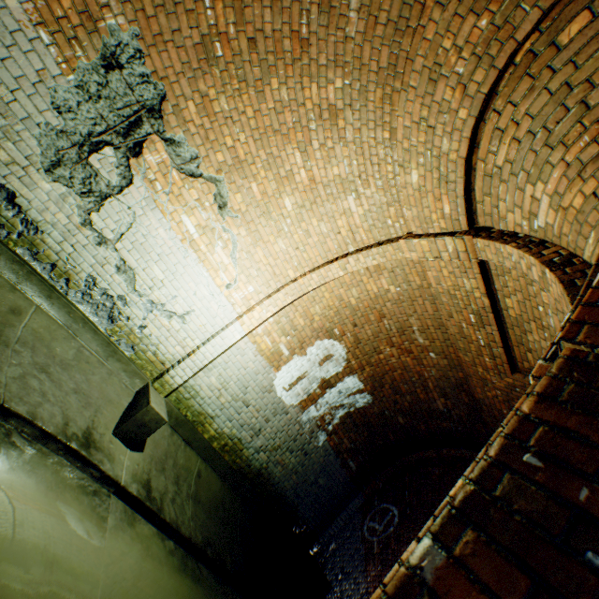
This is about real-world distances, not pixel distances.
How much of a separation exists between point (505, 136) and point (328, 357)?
4384 millimetres

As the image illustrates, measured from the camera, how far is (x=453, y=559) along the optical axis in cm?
75

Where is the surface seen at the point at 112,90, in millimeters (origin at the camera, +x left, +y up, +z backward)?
(1924, 2155, -3086)

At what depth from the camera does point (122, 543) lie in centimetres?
283

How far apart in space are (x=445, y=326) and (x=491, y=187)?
8.39 feet

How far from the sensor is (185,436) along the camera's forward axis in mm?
4879

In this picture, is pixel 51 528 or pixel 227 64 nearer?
pixel 51 528

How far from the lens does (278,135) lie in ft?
13.2

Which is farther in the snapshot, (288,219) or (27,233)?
(288,219)

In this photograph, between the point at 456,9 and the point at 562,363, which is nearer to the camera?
the point at 562,363

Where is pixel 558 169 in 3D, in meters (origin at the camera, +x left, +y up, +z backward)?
(-2.02, 1.01, -2.33)

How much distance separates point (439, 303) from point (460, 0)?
345cm

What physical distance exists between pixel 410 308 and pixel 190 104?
4369 millimetres

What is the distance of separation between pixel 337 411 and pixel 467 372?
2.65m

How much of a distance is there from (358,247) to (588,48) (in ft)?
10.4

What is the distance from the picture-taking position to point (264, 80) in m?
3.55

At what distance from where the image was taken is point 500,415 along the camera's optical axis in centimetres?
517

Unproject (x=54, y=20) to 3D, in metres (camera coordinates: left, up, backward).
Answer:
(2.05, 2.34, -2.51)

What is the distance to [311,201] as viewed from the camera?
182 inches

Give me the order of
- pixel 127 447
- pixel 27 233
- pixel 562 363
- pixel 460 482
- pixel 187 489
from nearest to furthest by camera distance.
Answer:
pixel 562 363, pixel 460 482, pixel 27 233, pixel 127 447, pixel 187 489

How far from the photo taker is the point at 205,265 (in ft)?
15.2

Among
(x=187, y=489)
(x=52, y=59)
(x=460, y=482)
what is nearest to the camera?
(x=460, y=482)

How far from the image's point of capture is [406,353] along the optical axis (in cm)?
580
